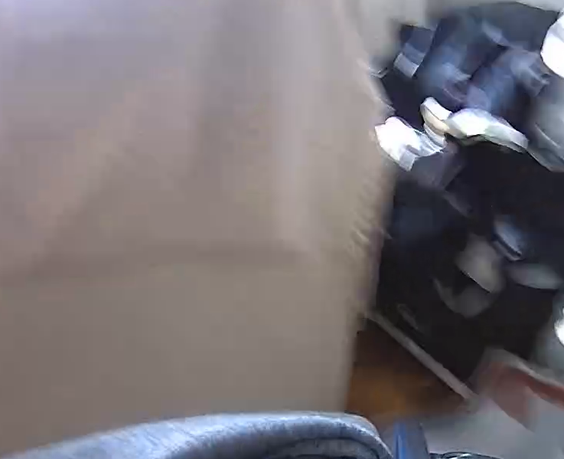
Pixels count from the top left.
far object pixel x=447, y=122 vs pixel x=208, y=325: pixel x=447, y=122
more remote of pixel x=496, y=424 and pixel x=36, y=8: pixel x=496, y=424
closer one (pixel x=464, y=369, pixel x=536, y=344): pixel x=536, y=344
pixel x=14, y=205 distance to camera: 40.6 centimeters
